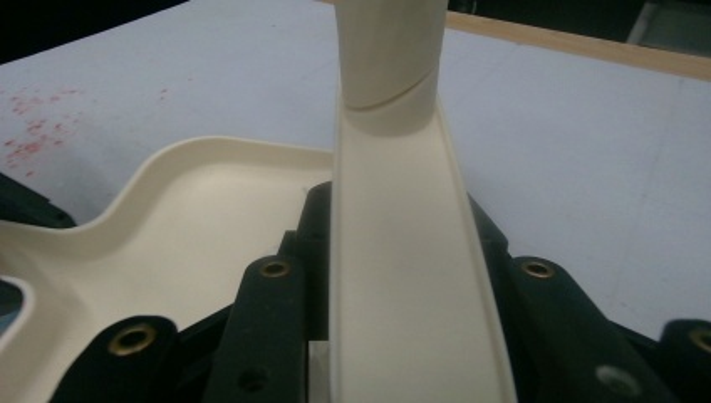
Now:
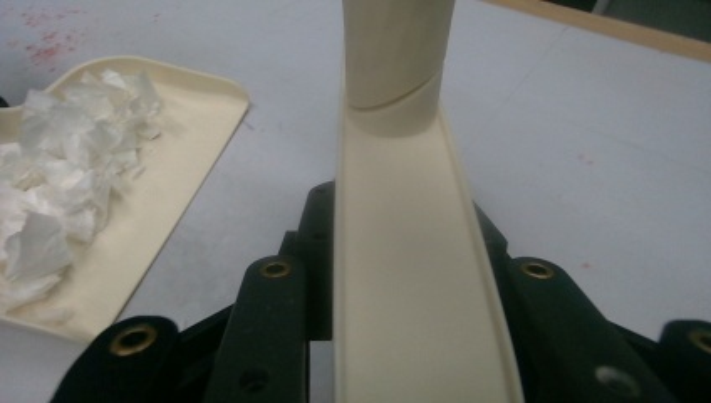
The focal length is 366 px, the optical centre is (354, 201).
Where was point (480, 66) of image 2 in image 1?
[585, 142]
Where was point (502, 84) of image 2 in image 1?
[626, 170]
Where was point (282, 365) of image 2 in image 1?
on the gripper
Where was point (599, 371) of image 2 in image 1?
on the gripper
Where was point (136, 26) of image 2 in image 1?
[139, 105]
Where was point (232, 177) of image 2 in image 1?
hidden
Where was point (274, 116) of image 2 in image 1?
hidden
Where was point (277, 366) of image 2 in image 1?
on the gripper
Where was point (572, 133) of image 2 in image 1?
out of view
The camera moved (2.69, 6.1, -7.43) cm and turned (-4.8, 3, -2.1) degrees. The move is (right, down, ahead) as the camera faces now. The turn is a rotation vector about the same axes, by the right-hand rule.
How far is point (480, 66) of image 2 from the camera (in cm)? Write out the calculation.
Same point in image 1: (585, 142)
Lens distortion: small
Without the rotation = (585, 142) rotated by (4.8, -3, 2.1) degrees = (565, 121)
Disparity in x = 565 - 480 = 85 px
Pixels from centre = 565 - 354 = 211 px
Depth = (focal length * move right - pixels from centre * move ahead) / disparity = (366 * 2.69 - 211 * (-7.43)) / 85 = (984.54 - (-1567.73)) / 85 = 2552.27 / 85 = 30.0 cm
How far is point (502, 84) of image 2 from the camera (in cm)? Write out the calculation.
Same point in image 1: (626, 170)
Lens distortion: small
Without the rotation = (626, 170) rotated by (4.8, -3, 2.1) degrees = (601, 150)
Disparity in x = 601 - 502 = 99 px
Pixels from centre = 601 - 354 = 247 px
Depth = (focal length * move right - pixels from centre * move ahead) / disparity = (366 * 2.69 - 247 * (-7.43)) / 99 = (984.54 - (-1835.21)) / 99 = 2819.75 / 99 = 28.5 cm
